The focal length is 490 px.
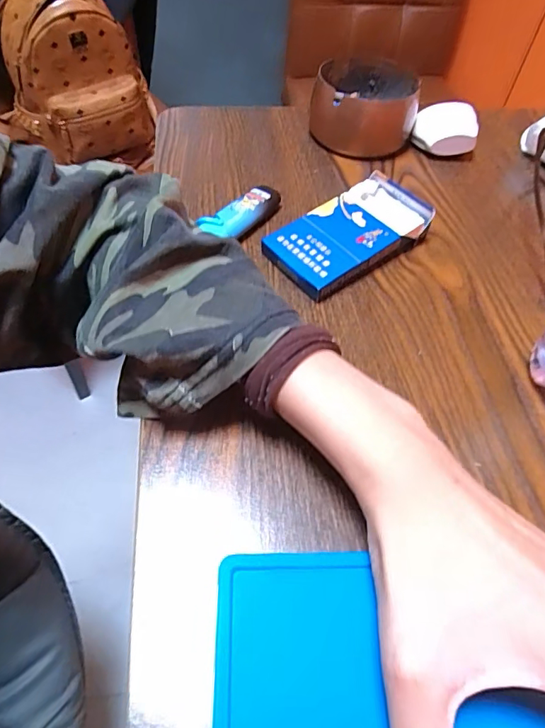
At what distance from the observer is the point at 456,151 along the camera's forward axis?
39.3 cm

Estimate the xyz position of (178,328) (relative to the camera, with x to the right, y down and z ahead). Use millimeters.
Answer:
(-41, -16, 211)

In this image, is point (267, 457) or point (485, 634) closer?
point (485, 634)

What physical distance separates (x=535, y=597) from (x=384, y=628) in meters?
0.05

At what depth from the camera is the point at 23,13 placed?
668mm

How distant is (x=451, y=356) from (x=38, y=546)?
0.46 meters

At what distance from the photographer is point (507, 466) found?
24.7 centimetres

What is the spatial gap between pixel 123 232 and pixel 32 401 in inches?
37.60

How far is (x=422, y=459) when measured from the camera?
0.650 feet

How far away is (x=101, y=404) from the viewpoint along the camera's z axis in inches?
44.05

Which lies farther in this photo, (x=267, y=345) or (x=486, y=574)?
(x=267, y=345)

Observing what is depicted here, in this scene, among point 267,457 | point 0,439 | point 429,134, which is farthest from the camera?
point 0,439

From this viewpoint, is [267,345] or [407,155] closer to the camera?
[267,345]

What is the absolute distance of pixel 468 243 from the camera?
34.1cm

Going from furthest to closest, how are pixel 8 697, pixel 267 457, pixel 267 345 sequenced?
pixel 8 697 > pixel 267 457 > pixel 267 345

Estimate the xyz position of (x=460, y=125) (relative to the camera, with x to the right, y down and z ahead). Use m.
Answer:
(0.156, -0.198, 0.385)

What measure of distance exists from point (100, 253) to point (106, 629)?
2.765ft

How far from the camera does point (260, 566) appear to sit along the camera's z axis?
0.695ft

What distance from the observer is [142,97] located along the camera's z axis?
0.81 metres

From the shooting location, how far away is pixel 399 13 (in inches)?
42.22

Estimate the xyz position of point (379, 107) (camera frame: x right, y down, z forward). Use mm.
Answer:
(83, -199, 359)

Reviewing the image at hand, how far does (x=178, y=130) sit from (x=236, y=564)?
1.126ft

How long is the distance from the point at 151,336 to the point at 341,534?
0.12 metres
